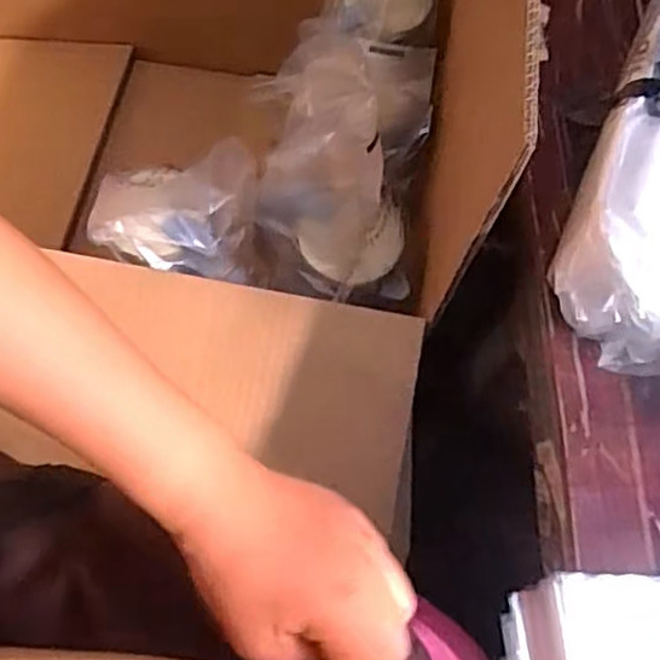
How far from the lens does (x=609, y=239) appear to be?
0.390 metres

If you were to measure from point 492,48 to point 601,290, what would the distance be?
0.518m

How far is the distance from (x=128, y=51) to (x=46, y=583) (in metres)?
0.812

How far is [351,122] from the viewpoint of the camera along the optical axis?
55.8cm

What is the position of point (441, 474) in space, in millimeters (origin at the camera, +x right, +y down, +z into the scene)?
(147, 190, 1034)

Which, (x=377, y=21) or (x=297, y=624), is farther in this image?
(x=377, y=21)

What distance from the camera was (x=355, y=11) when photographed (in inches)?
27.63

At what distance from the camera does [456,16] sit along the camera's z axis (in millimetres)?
794

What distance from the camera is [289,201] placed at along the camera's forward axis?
0.611m

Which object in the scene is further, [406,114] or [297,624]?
[406,114]

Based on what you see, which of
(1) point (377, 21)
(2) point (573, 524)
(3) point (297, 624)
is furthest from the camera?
(1) point (377, 21)

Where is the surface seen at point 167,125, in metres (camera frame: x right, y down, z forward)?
(-0.215, -0.271, 0.946)

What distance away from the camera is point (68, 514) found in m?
0.438

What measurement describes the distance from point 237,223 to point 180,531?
1.216ft

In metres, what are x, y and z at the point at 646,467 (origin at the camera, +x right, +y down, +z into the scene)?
(0.165, 0.070, 0.414)

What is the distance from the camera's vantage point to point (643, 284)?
390mm

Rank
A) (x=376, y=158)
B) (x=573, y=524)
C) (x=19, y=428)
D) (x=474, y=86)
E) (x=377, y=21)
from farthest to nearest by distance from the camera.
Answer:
(x=474, y=86), (x=377, y=21), (x=19, y=428), (x=376, y=158), (x=573, y=524)

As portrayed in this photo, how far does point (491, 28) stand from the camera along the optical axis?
80.2 cm

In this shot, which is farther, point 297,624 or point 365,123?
point 365,123

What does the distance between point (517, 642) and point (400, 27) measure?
546mm

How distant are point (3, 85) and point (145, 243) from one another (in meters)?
0.685

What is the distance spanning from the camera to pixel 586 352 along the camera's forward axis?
0.435 meters

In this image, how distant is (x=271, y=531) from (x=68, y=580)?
145mm
